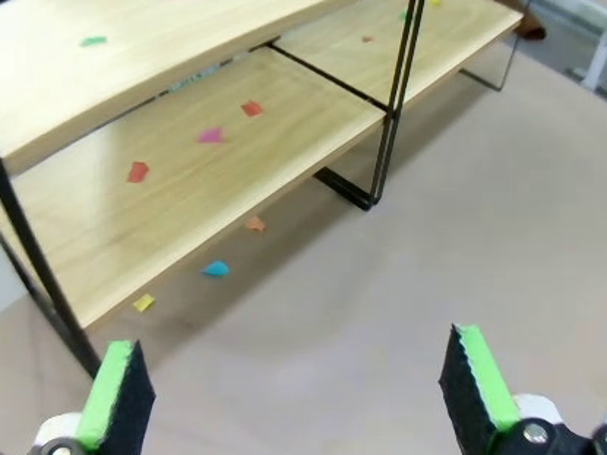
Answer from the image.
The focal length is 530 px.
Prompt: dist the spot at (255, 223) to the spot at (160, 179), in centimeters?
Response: 20.3 cm

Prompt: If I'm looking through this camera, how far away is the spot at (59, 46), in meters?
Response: 0.321 m

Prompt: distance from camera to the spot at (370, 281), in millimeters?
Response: 633 mm

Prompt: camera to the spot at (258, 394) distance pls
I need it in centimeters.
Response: 53.2 cm

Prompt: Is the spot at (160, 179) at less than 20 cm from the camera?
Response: nope

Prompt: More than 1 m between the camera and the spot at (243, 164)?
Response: nope

